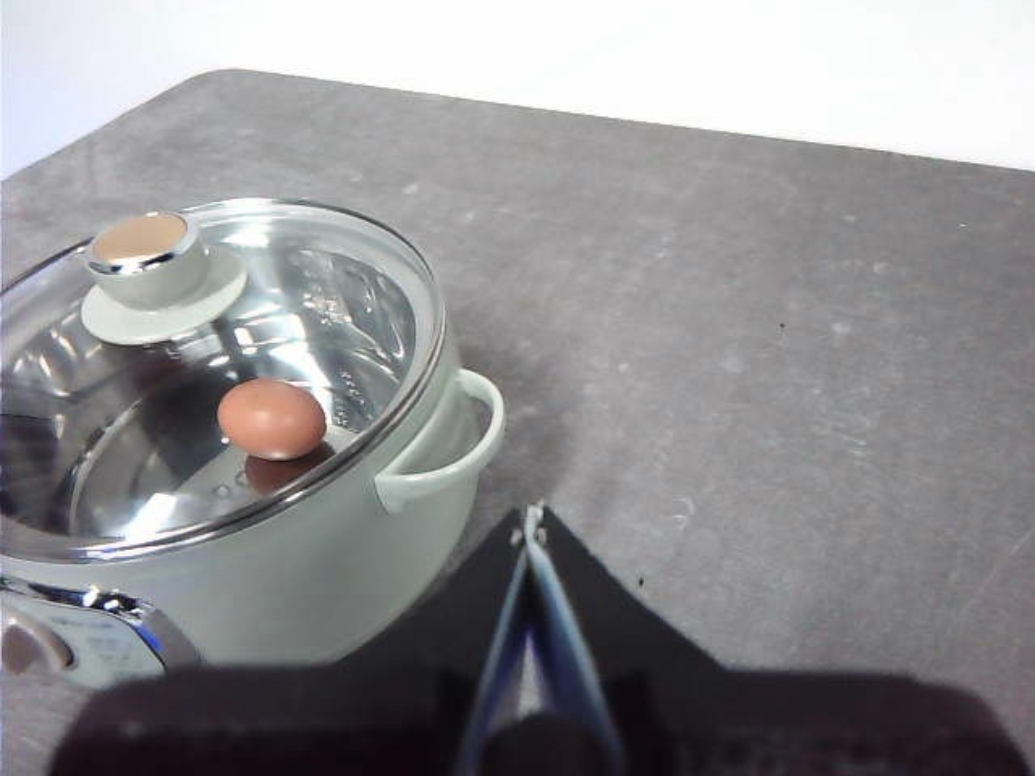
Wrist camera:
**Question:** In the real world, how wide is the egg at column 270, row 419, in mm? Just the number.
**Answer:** 51

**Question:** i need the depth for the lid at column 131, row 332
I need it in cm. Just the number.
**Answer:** 30.8

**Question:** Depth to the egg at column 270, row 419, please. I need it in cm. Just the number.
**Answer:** 35.8

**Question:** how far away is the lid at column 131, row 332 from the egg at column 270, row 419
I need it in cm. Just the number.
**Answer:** 7.5

